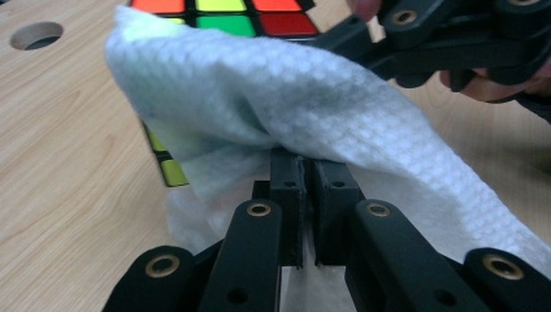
camera-to-white wet wipe at column 273, row 98 distance - 6.9 cm
distance between the white wet wipe at column 273, row 98 and the cube at column 224, row 17 - 3.5 cm
viewer distance to the cube at column 224, row 17 - 8.5 cm
